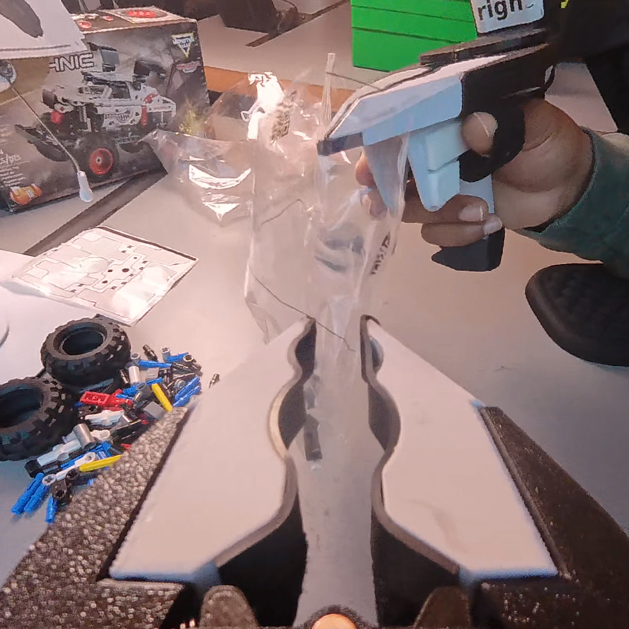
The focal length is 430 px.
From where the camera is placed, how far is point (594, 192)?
11.29 inches

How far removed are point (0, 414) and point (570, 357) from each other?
42.0cm

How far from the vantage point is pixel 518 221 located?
0.29 meters

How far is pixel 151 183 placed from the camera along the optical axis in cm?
55.9

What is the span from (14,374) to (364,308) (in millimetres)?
286

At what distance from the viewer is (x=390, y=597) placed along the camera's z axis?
204 millimetres

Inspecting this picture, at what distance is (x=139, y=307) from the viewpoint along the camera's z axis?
380 mm

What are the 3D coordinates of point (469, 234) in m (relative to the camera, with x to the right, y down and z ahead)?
(0.098, -0.048, 0.268)

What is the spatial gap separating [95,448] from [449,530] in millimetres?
266

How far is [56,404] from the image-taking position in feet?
0.90

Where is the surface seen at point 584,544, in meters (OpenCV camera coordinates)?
(0.043, 0.036, 0.060)

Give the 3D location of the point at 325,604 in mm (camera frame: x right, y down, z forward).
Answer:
(6, 152, 204)

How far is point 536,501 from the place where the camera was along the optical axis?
0.07 m

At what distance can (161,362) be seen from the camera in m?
0.33

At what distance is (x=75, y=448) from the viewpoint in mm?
270
